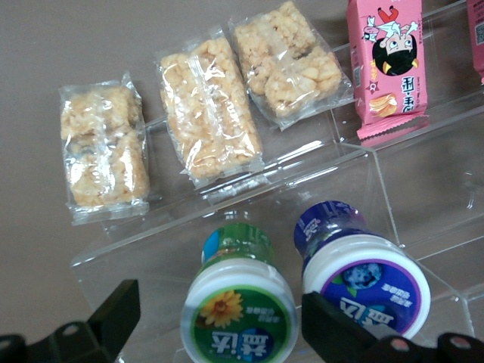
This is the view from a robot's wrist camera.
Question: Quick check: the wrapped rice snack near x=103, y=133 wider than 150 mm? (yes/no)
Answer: No

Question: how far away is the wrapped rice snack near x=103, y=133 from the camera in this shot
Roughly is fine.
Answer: 238 mm

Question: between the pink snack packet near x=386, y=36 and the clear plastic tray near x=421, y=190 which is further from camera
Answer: The clear plastic tray

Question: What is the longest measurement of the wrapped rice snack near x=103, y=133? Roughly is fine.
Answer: 118 mm

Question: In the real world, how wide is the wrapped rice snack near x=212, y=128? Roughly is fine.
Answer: 70 mm

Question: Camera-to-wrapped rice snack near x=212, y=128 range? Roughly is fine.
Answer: 233 mm

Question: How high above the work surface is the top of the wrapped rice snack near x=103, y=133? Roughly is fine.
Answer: 53 mm

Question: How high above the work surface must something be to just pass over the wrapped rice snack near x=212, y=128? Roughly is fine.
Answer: 60 mm

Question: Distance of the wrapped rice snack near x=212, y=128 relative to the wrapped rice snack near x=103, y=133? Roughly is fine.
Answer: 90 mm

